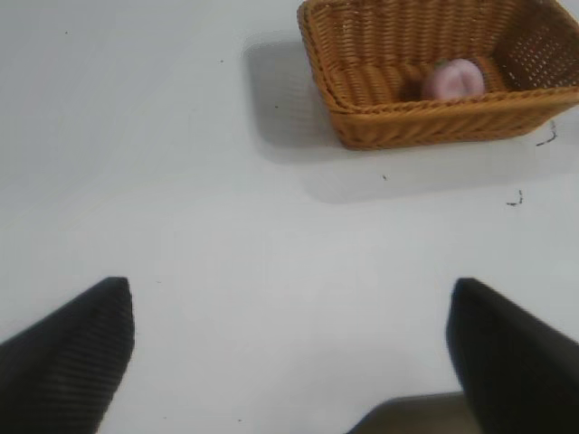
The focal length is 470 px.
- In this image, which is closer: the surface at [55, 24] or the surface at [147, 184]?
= surface at [147, 184]
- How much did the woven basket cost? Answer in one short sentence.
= I can't tell the basket's price from the photo.
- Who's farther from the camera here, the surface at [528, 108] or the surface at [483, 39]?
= surface at [483, 39]
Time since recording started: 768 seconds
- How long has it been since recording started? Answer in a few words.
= 768 seconds
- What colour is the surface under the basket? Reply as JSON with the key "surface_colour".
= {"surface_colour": "white"}
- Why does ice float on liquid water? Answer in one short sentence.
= Ice floats because water expands as it freezes, making ice less dense than liquid water.
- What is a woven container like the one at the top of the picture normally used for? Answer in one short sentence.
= It's normally used for holding or carrying things such as bread, fruit or small household items.
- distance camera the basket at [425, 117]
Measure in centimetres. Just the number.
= 37.6
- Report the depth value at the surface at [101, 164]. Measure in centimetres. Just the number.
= 42.5
